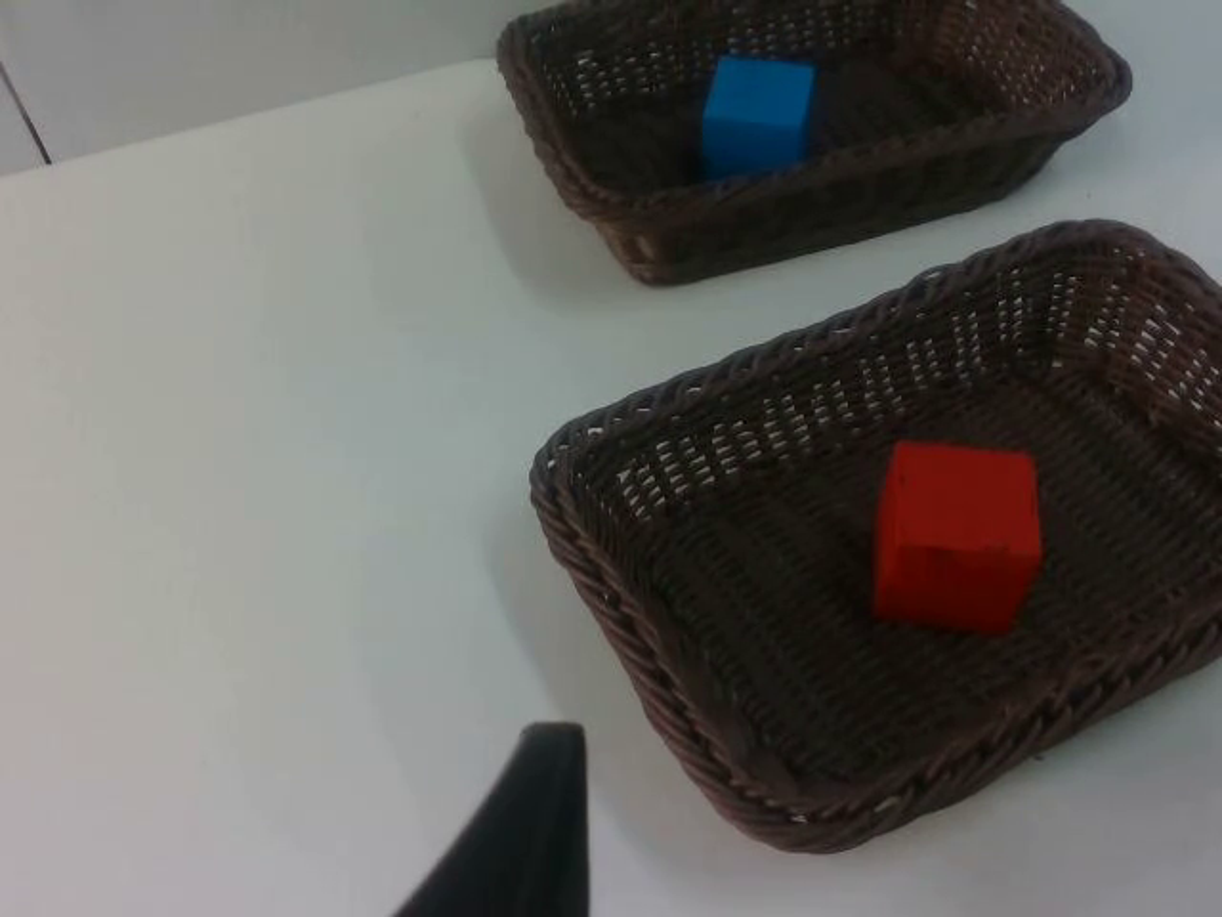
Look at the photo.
Is the 30 mm opening of the gripper wide enough for the red plain-faced cube at pixel (957, 535)?
no

To get the blue cube at pixel (757, 109) over to the red plain-faced cube at pixel (957, 535), would it have to go right or left in the image?
right

With respect to the picture, does the red plain-faced cube at pixel (957, 535) head down or up to reach the blue cube at pixel (757, 109)?
up

